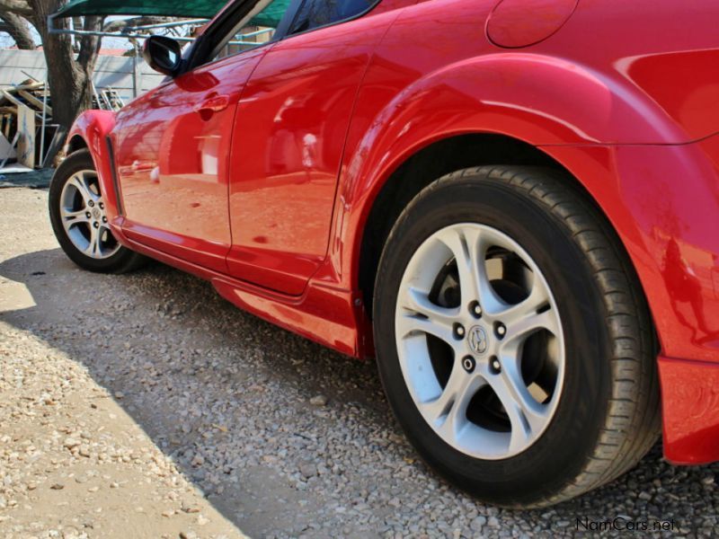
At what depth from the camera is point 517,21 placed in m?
1.65

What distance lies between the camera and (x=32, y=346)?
3031 mm

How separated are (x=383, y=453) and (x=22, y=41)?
23.2 m

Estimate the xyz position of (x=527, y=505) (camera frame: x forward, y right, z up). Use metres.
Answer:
(1.68, 0.43, -0.60)

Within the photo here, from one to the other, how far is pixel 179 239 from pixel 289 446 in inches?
52.8

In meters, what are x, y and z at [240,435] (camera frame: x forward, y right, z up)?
(2.27, -0.41, -0.58)

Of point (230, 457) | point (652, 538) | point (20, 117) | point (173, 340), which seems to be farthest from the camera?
point (20, 117)

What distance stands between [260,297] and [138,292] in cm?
163

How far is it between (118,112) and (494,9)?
277 cm

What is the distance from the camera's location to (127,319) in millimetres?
3418

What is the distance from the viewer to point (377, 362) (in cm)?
206

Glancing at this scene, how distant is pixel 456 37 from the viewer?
179 centimetres

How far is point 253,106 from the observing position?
8.16ft

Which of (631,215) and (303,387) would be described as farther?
(303,387)

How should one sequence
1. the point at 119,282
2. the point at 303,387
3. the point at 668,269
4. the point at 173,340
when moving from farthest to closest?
the point at 119,282 > the point at 173,340 > the point at 303,387 > the point at 668,269

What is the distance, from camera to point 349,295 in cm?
212

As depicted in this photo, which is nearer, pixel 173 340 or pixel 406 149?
pixel 406 149

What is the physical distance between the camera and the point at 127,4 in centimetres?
848

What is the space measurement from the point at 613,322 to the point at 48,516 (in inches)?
61.6

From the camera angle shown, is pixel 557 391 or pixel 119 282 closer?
pixel 557 391

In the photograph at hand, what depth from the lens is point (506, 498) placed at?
1.70m

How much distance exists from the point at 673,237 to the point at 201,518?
1407 millimetres

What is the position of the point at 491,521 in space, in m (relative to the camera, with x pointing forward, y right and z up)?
(1.77, 0.36, -0.68)
